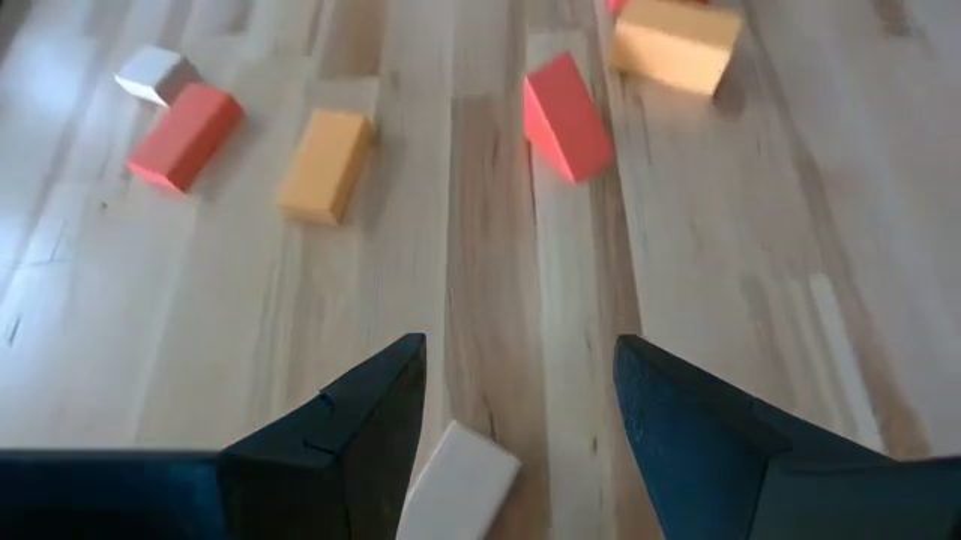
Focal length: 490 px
If the tan block located at column 676, row 36 rolls and bumps the orange block located at column 177, row 147, does the orange block located at column 177, row 147 get pushed left or right as the camera sees it? left
Between the orange block located at column 177, row 147 and the image centre, which has the smaller pixel x-coordinate, the centre or the object? the object
A horizontal line sweeps up the photo from the bottom edge. Which of the tan block located at column 676, row 36 or the orange block located at column 177, row 147 does it touch first? the orange block
